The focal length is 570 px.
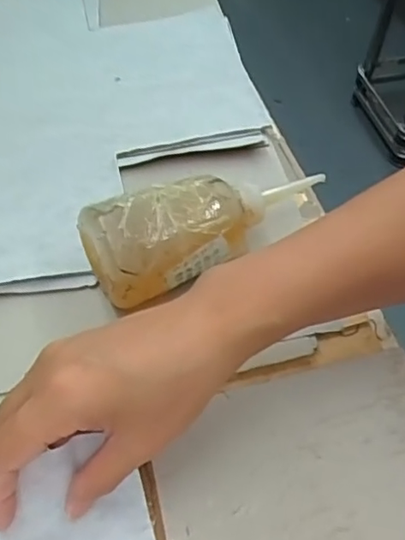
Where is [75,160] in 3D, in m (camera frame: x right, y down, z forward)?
(-0.100, -0.087, 0.460)

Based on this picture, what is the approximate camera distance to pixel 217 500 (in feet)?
0.964

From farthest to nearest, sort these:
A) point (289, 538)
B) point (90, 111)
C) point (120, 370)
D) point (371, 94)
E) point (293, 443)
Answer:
point (371, 94), point (90, 111), point (293, 443), point (289, 538), point (120, 370)

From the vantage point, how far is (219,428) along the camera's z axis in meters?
0.319

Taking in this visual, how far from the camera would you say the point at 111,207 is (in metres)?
0.335

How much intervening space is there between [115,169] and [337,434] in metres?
0.257

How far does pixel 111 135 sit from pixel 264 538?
32.6 centimetres

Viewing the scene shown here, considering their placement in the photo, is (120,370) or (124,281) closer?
(120,370)

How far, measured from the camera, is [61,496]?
0.925 feet

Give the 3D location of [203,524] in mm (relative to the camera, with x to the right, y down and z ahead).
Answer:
(0, 129, 287)

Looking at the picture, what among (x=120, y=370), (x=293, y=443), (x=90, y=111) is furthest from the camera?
(x=90, y=111)

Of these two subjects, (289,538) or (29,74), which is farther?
(29,74)

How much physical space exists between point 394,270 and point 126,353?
137mm

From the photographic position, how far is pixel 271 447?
31.0cm

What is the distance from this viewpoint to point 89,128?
0.481 metres

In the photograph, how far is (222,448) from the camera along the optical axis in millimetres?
312

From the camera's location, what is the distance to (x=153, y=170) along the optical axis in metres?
0.444

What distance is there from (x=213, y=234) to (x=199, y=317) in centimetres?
9.4

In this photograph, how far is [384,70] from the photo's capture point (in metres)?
1.590

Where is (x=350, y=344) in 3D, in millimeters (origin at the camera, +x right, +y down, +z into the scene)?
(90, 45, 344)

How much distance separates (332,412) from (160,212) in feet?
0.499

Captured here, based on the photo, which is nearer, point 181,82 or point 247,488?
point 247,488

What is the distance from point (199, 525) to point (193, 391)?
78 millimetres
